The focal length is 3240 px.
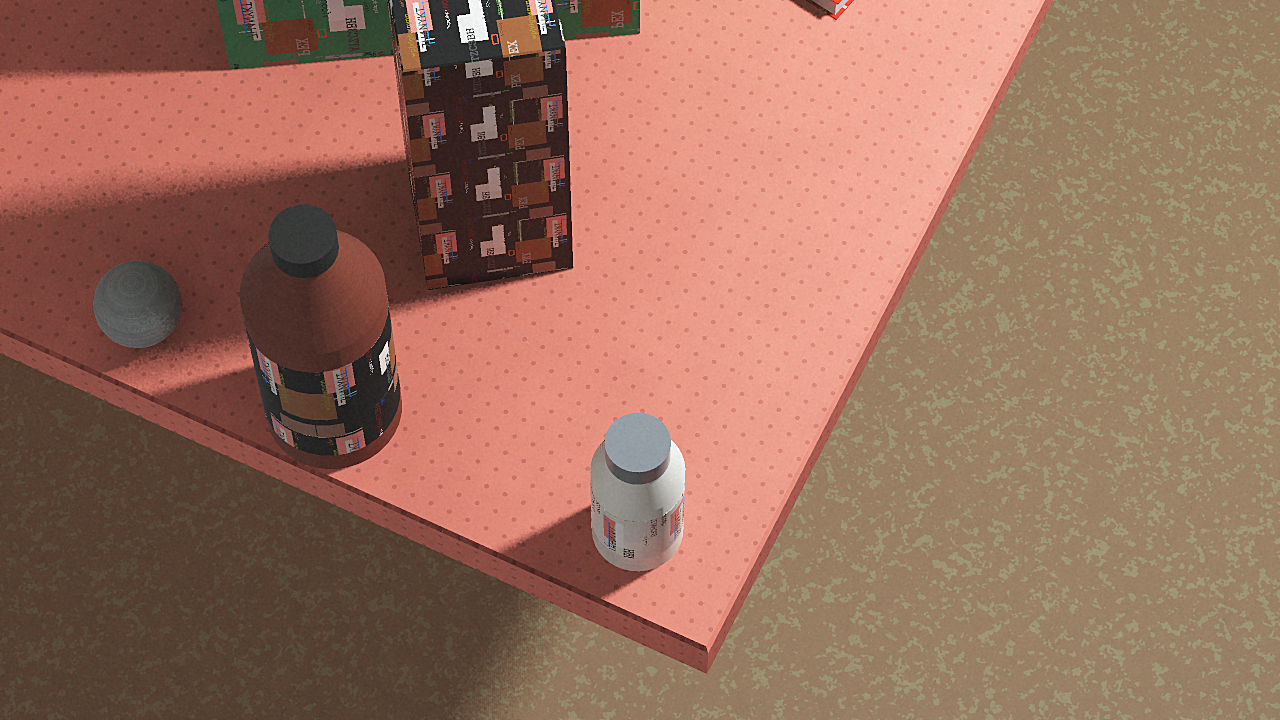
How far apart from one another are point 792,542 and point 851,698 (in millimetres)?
120

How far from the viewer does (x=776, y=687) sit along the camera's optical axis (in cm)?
216.8

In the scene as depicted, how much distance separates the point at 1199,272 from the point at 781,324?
2.607 ft

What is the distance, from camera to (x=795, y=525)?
222.3 centimetres

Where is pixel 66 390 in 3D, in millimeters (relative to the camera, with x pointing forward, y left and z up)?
(2269, 402, -21)

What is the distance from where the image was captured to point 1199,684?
2.169 m

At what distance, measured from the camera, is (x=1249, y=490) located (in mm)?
2236

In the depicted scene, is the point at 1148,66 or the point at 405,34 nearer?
the point at 405,34

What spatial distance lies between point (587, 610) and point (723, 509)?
0.265 feet

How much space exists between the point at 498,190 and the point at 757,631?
0.724 metres

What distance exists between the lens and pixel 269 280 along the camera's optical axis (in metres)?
1.442

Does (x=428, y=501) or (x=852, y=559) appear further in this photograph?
(x=852, y=559)

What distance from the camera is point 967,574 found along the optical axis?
2206 mm

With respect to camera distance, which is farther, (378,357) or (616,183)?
(616,183)

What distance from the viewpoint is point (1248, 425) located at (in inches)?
88.93

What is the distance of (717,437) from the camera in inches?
61.62

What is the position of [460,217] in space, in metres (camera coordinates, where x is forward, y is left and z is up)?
(1.544, 0.086, 0.068)
